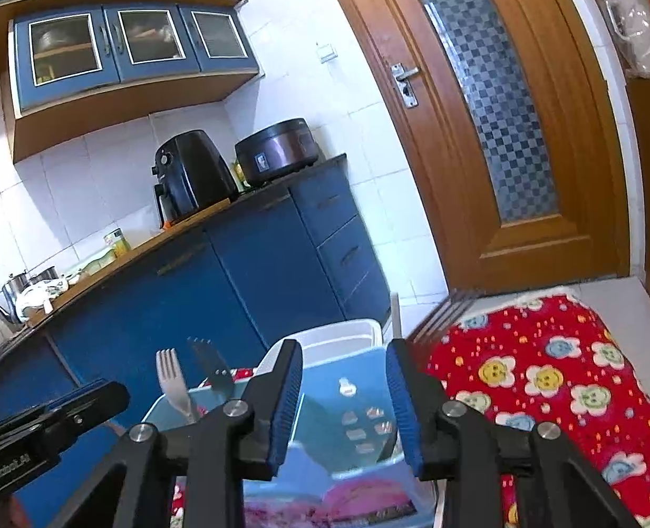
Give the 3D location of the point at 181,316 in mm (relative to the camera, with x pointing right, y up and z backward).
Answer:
(-335, -122, -696)

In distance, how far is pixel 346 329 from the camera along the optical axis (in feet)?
1.108

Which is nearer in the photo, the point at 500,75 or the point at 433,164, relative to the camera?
the point at 500,75

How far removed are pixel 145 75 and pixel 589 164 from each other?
63.59 inches

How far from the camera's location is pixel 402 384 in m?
0.093

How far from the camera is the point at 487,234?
46.93 inches

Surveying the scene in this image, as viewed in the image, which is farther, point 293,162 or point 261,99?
point 261,99

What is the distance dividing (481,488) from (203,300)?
2.559ft

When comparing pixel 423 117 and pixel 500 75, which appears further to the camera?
pixel 423 117

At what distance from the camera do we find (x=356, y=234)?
1.396m

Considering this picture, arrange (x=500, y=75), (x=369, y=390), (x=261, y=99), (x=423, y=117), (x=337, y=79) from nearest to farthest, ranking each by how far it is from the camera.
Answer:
(x=369, y=390) < (x=500, y=75) < (x=423, y=117) < (x=337, y=79) < (x=261, y=99)

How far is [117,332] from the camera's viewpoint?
55.9cm

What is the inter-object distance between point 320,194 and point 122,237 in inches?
29.88

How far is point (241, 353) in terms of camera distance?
32.40 inches

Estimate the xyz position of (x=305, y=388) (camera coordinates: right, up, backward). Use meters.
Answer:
(-0.014, -0.083, -0.205)

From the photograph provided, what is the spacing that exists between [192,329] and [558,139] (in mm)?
1322

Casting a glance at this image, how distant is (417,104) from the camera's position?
1086 mm

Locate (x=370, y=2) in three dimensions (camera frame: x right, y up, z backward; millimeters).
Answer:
(162, 1023, -949)

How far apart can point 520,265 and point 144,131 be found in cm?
168.2

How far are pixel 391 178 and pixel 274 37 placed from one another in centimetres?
86.9

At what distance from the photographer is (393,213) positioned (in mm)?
1388

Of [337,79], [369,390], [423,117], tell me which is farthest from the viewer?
[337,79]

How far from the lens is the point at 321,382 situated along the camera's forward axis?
0.201m
